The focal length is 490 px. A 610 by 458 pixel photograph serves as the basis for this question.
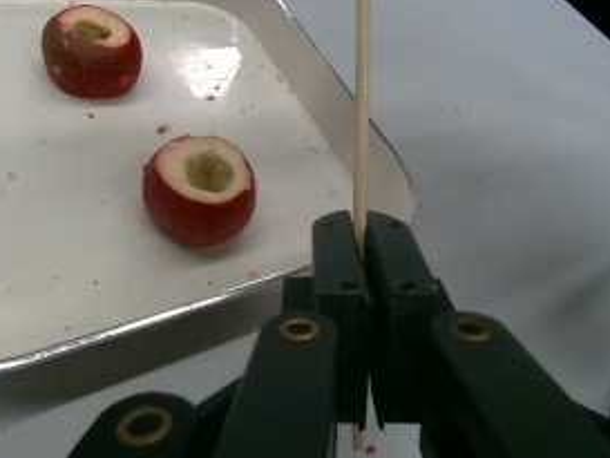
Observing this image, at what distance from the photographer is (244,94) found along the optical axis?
0.185m

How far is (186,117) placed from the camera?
167 mm

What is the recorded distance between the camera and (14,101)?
0.477 feet

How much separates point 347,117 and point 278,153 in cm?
3.0

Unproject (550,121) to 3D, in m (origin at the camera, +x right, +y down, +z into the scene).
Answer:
(0.137, -0.060, 0.268)

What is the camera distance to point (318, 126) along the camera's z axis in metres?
0.189

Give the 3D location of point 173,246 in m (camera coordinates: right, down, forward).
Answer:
(-0.037, 0.005, 0.136)

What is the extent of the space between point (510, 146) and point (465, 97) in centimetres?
3.5

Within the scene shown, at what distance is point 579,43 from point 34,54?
36.5 centimetres

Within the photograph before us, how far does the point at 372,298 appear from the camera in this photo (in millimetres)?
82

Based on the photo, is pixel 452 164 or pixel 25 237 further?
pixel 452 164

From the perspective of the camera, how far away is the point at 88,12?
0.153 metres

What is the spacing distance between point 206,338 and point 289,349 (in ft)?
0.223

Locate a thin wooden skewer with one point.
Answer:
(363,92)

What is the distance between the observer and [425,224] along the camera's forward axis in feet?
0.599

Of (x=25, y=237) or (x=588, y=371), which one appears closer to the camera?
(x=25, y=237)

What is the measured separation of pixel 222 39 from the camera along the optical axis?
0.659 feet

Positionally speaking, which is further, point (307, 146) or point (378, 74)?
point (378, 74)
